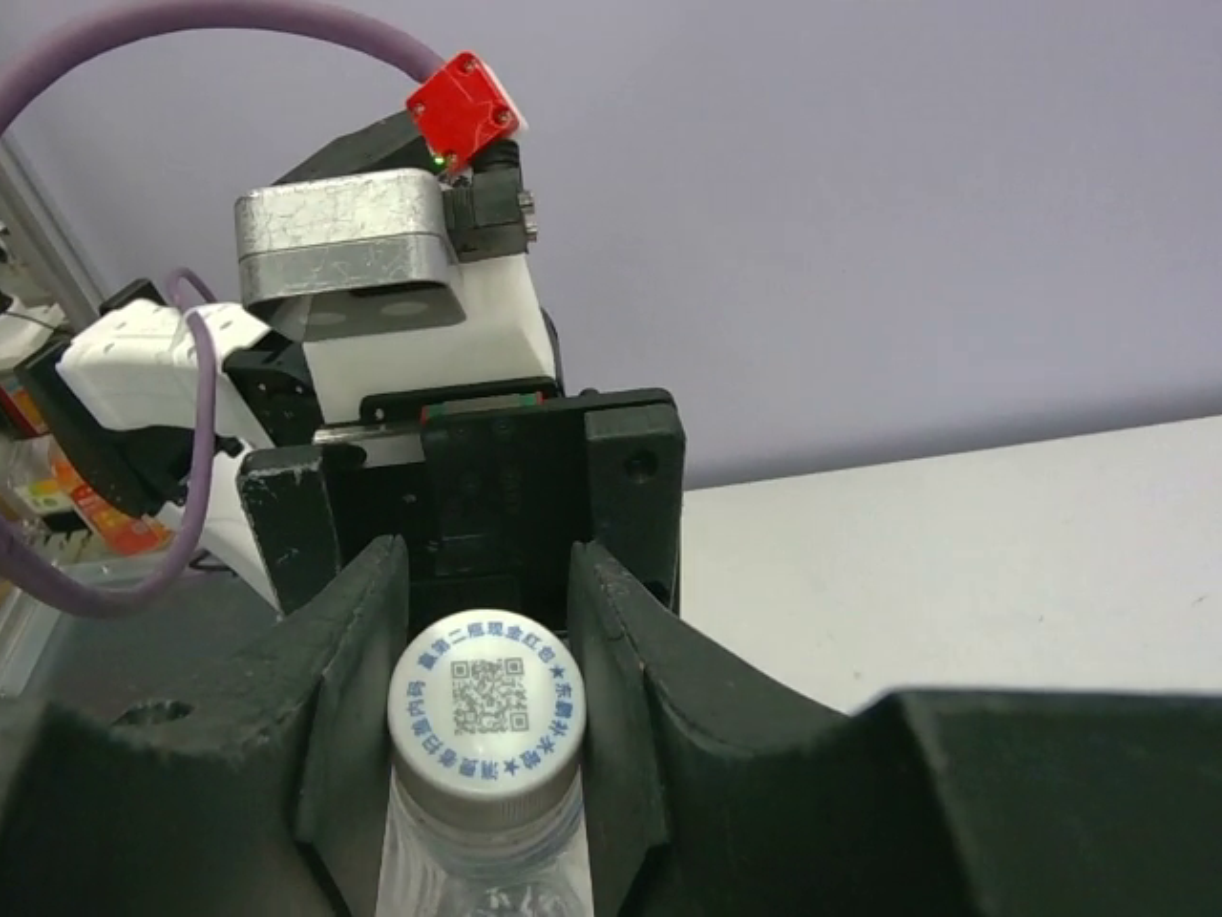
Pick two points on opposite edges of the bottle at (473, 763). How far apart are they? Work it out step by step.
Physical size ≈ 2.5 cm
Edge pixels: (394, 763), (577, 763)
Apparent size = 577 − 394 = 183 px
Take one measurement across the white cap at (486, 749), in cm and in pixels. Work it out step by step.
Physical size ≈ 3.0 cm
Edge pixels: (486, 610), (486, 830)
Apparent size = 830 − 610 = 220 px
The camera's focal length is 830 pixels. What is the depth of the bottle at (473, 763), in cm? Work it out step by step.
Depth = focal length × physical size ÷ apparent size = 830 × 2.5 ÷ 183 = 11.3 cm
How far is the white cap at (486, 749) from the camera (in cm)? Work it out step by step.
Depth = focal length × physical size ÷ apparent size = 830 × 3.0 ÷ 220 = 11.3 cm
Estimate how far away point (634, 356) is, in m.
0.740
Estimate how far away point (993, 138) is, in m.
0.604
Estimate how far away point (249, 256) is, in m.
0.162
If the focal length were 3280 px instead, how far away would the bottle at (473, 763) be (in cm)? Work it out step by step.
Depth = focal length × physical size ÷ apparent size = 3280 × 2.5 ÷ 183 = 44.8 cm
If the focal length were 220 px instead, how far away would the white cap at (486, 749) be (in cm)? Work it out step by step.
Depth = focal length × physical size ÷ apparent size = 220 × 3.0 ÷ 220 = 3.0 cm
